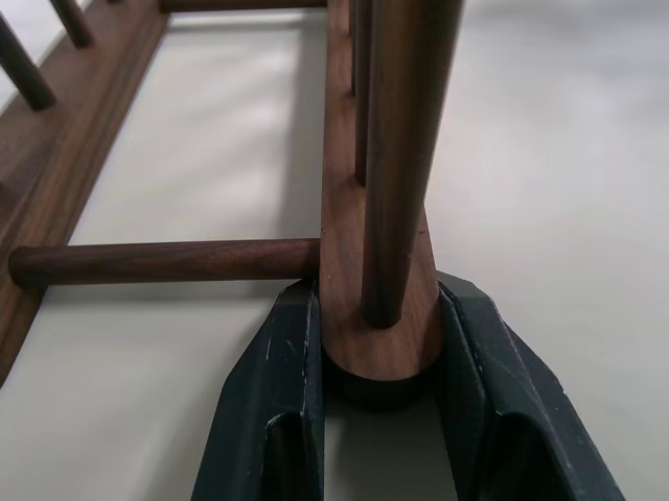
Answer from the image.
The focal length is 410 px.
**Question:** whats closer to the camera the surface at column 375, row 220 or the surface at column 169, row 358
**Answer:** Going with the surface at column 375, row 220.

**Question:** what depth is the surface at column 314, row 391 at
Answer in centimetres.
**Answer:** 6.6 cm or so.

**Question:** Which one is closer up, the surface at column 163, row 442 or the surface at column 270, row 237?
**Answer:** That's the surface at column 163, row 442.

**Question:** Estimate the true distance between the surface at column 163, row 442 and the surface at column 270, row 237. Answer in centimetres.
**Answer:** They're about 5.8 cm apart.

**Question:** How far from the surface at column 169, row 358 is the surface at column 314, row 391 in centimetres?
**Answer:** They're about 4.7 cm apart.

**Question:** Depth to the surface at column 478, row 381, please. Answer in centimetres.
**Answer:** Approximately 6.3 cm.

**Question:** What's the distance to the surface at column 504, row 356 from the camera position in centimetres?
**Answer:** Depth: 6.5 cm.

